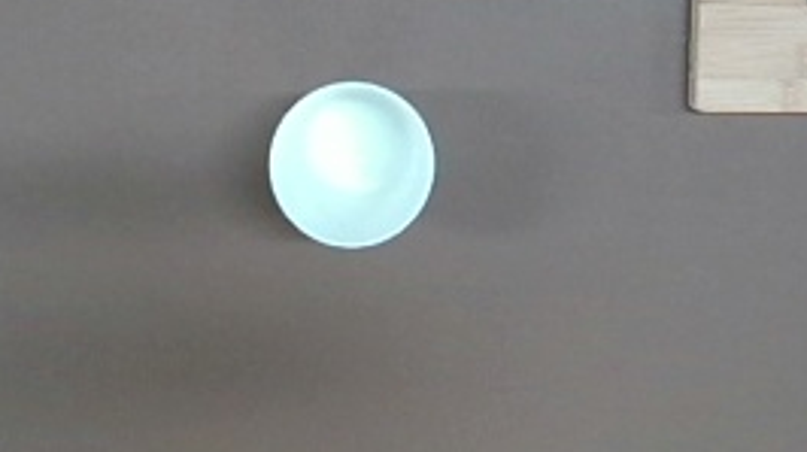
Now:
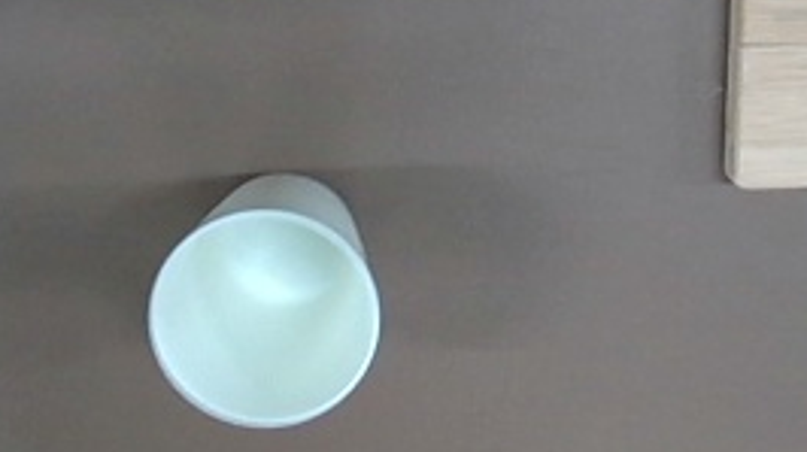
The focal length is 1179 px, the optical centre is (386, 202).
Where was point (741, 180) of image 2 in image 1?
[701, 105]
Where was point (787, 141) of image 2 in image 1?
[733, 75]
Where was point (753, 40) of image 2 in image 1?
out of view
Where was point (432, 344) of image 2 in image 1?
[467, 227]
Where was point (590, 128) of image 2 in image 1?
[589, 63]
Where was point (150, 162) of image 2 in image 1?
[265, 76]
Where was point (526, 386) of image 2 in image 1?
[537, 265]
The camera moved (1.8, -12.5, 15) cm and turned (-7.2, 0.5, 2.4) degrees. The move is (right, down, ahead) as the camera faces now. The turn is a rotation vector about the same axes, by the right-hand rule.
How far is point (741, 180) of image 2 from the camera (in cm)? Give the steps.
Same point in image 1: (701, 105)
Lens distortion: small
Corrected for the turn = (701, 105) rotated by (7.2, -0.5, -2.4) degrees = (688, -59)
Parallax in y = -59 - 180 = -239 px
Pixels from centre = -59 - 202 = -261 px
Depth = (focal length * move down - pixels from centre * move ahead) / parallax = (1179 * (-12.5) - (-261) * 15) / (-239) = (-14737.5 - (-3915)) / (-239) = -10822.5 / (-239) = 45.3 cm
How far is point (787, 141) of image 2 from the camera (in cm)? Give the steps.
Same point in image 1: (733, 75)
Lens distortion: small
Corrected for the turn = (733, 75) rotated by (7.2, -0.5, -2.4) degrees = (721, -92)
Parallax in y = -92 - 141 = -233 px
Pixels from centre = -92 - 202 = -294 px
Depth = (focal length * move down - pixels from centre * move ahead) / parallax = (1179 * (-12.5) - (-294) * 15) / (-233) = (-14737.5 - (-4410)) / (-233) = -10327.5 / (-233) = 44.3 cm
